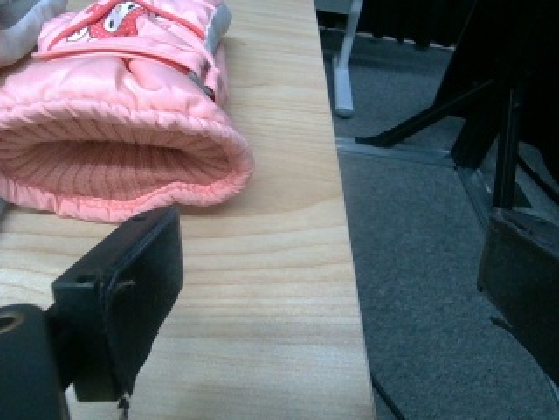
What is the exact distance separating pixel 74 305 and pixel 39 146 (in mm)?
102

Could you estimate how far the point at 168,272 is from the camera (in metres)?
0.087

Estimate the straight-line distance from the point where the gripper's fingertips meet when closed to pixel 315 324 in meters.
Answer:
0.038

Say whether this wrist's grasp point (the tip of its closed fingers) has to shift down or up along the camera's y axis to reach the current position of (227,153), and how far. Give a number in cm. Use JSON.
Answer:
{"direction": "up", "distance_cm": 2.7}

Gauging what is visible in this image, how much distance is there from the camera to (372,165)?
1.198 metres

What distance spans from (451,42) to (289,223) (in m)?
2.263

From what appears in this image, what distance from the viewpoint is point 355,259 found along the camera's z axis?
91.9 cm

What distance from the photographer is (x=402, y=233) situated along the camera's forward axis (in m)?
0.998

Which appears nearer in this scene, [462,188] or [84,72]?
[84,72]

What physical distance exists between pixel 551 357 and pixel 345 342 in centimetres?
6.7

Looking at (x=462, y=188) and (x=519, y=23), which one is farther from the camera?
(x=462, y=188)

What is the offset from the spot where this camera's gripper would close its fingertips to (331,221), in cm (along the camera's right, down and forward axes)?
(1.0, -0.1, 5.8)

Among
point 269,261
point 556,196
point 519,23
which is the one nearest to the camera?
point 269,261

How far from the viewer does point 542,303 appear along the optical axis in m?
0.072

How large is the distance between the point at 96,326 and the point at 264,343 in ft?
0.234

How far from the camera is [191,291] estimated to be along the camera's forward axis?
13.5 centimetres

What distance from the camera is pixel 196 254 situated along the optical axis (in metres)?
0.148

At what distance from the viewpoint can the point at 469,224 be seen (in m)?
1.055

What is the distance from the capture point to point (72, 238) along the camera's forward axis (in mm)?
147

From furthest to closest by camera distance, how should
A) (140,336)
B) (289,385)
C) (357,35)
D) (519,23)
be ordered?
(357,35) → (519,23) → (289,385) → (140,336)

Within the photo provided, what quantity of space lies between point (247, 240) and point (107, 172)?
60 millimetres

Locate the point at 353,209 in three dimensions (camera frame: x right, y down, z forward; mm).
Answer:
(205, -2, 1045)

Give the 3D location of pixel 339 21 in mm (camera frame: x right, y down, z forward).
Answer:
(310, -967, 1936)

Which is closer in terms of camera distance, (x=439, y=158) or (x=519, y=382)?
(x=519, y=382)

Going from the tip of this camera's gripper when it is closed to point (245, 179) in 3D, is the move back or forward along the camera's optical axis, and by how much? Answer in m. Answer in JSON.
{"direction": "forward", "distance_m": 0.038}

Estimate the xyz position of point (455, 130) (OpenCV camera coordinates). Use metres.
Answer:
(0.664, -0.301, 1.410)

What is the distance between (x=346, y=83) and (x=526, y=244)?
1.546 metres
